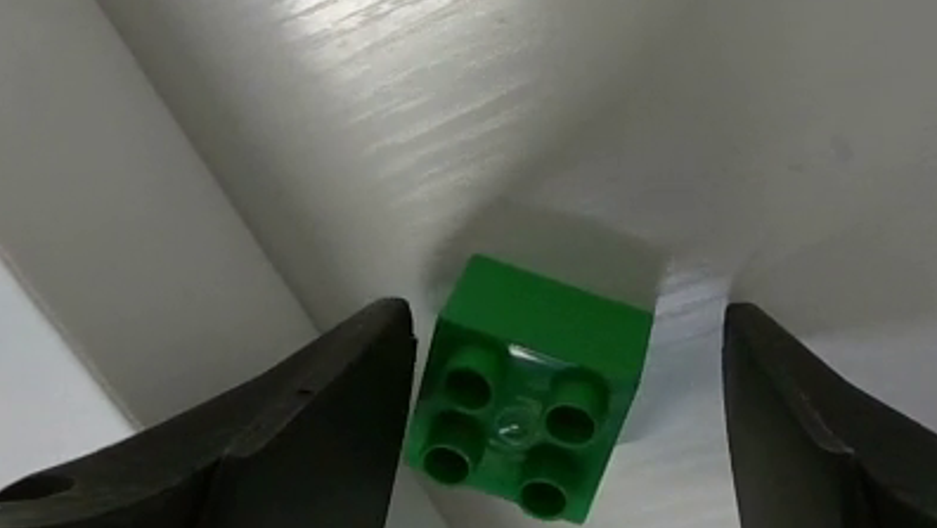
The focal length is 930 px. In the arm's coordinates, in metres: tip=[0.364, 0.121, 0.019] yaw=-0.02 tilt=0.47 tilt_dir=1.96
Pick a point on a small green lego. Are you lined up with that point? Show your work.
Small green lego: at (535, 358)
Spot straight below the gripper: (564, 323)
Offset right in the image ~ -0.001 m
Offset up in the image ~ 0.002 m
Image right, in the arm's axes = (cos(yaw), sin(yaw)) = (cos(-0.02), sin(-0.02)) = (1.000, -0.020)
Image up, in the arm's axes = (-sin(yaw), cos(yaw)) = (0.020, 1.000)
Move = offset right * image right + offset up * image up = -0.001 * (1.000, -0.020) + 0.002 * (0.020, 1.000) = (-0.001, 0.002) m
Goal = tip + move = (0.364, 0.121) + (-0.001, 0.002) = (0.363, 0.123) m
Length of the move = sqrt((-0.001)**2 + 0.002**2) = 0.002 m
Lined up (within 0.02 m)? 0.002 < 0.02, so yes
